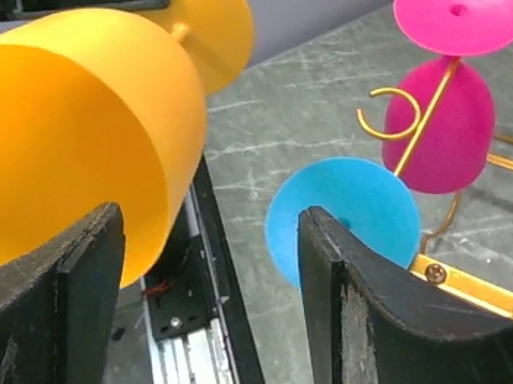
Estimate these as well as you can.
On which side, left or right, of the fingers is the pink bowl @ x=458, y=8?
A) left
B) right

B) right

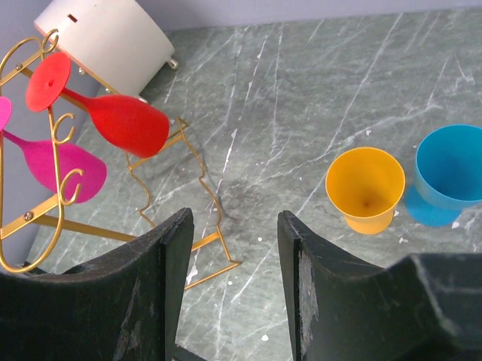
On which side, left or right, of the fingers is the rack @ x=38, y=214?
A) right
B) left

B) left

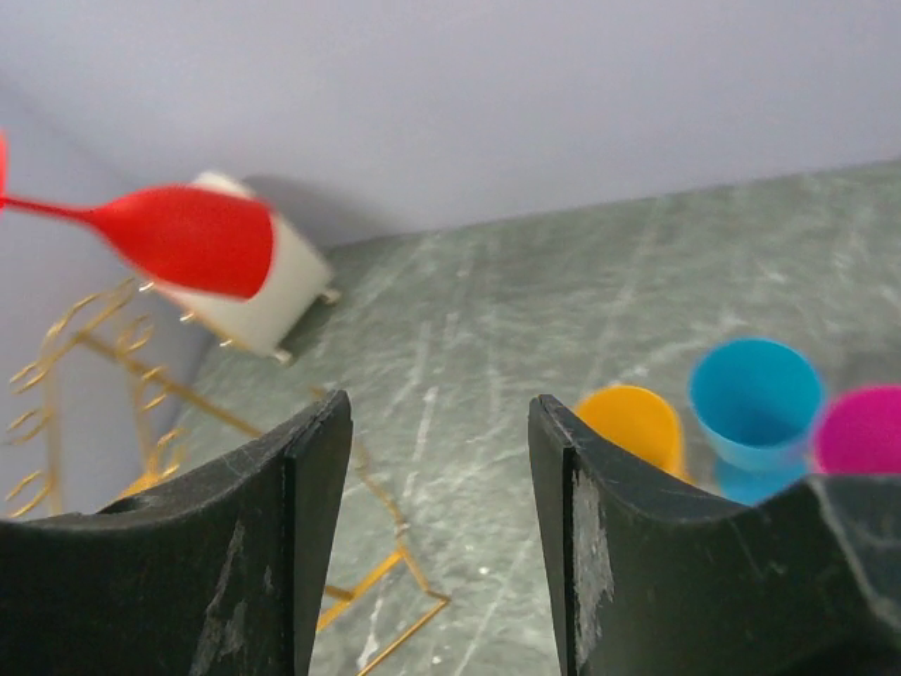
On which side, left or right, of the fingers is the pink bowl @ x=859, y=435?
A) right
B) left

A) right

